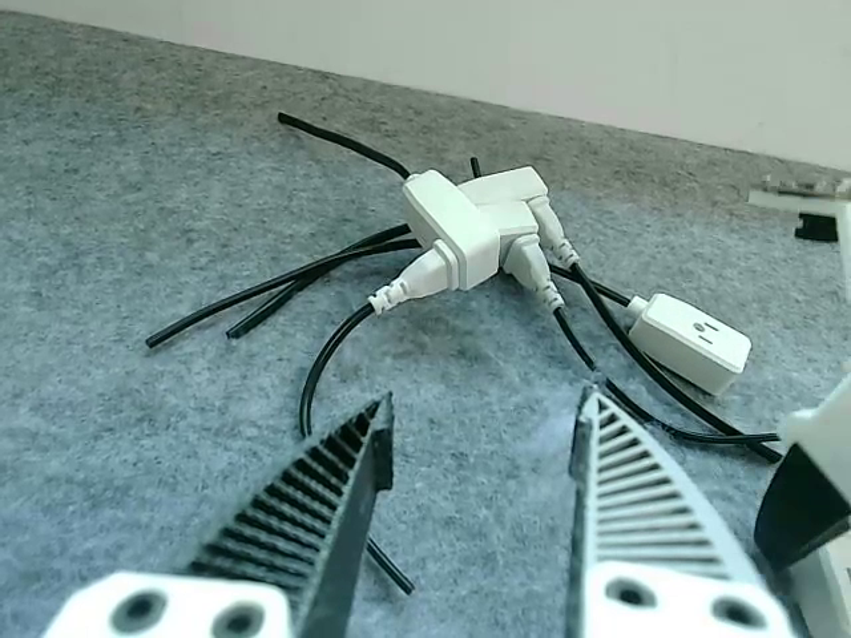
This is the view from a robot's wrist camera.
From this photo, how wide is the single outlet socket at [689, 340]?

3 cm

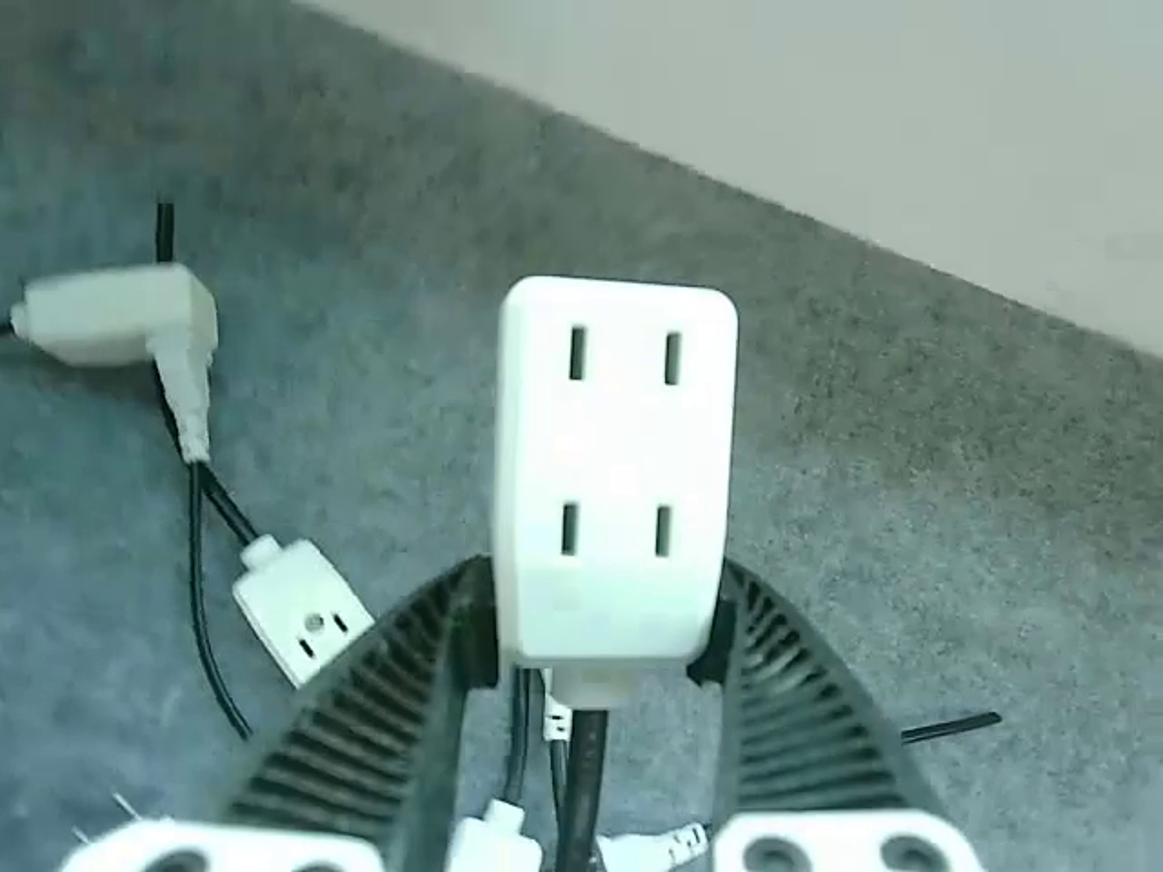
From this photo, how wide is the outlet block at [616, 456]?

3 cm

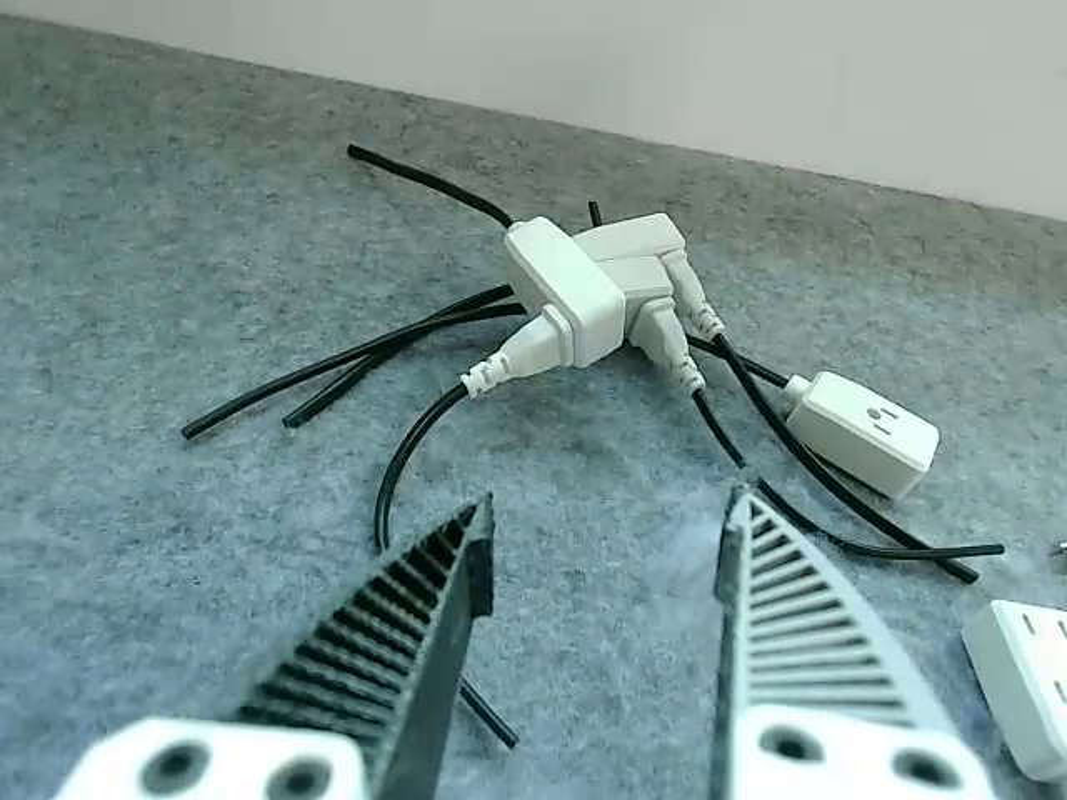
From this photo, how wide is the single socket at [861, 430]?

3 cm

